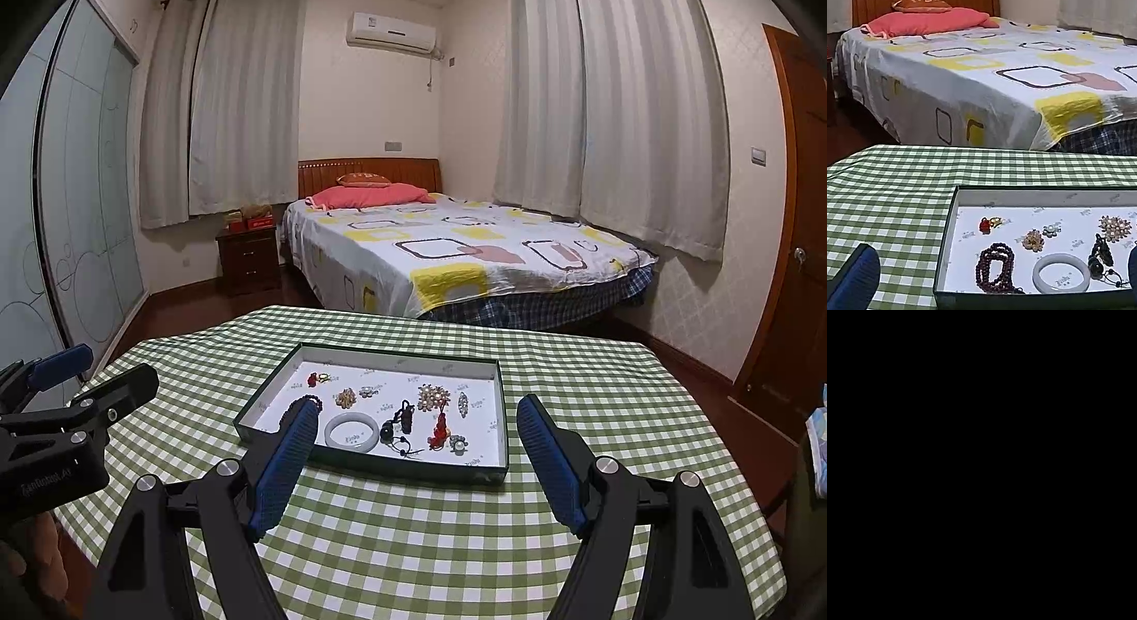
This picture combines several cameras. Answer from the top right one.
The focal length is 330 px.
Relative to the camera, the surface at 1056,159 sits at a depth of 0.7 m.
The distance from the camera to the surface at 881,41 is 1.8 m.
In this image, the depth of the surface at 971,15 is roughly 2.3 m.
